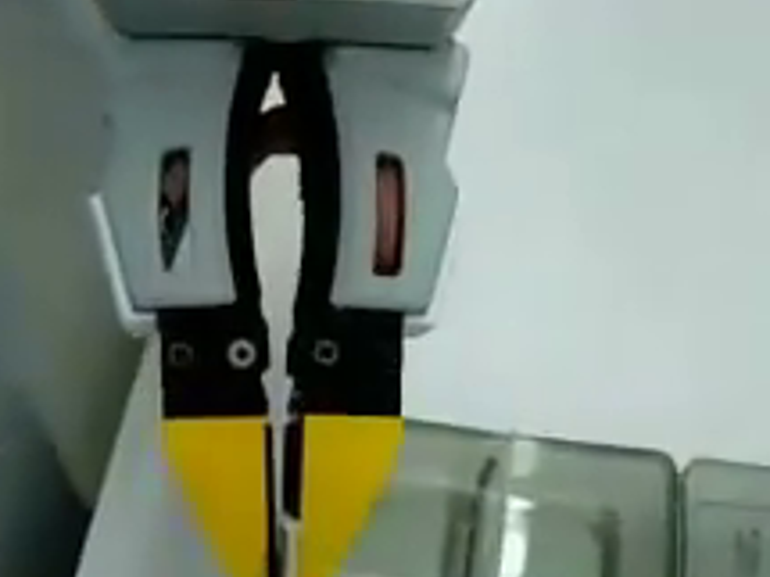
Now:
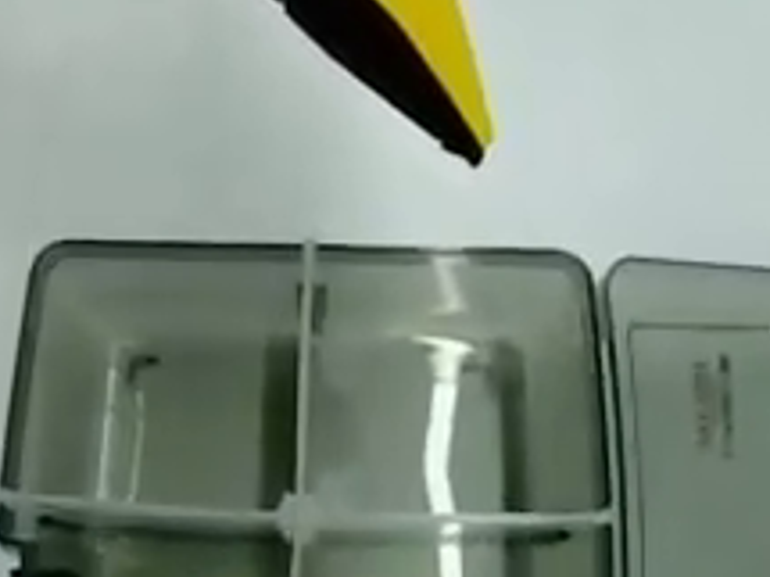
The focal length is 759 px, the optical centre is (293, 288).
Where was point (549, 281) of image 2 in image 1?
[647, 470]
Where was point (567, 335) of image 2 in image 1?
[655, 507]
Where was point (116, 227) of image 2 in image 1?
hidden
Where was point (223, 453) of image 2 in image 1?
[411, 567]
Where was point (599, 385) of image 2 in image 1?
[672, 541]
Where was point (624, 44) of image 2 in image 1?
[715, 293]
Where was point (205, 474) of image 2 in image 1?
out of view
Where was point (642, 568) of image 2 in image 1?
out of view
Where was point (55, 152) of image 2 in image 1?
hidden
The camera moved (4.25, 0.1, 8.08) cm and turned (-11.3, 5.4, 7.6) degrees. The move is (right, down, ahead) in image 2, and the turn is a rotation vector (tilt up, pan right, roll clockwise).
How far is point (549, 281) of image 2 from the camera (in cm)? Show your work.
In image 1: (647, 470)
Lens distortion: too large to triangulate
Depth by eye ≈ 15.1 cm
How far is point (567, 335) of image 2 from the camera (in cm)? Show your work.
In image 1: (655, 507)
Lens distortion: too large to triangulate
Depth by eye ≈ 15.5 cm
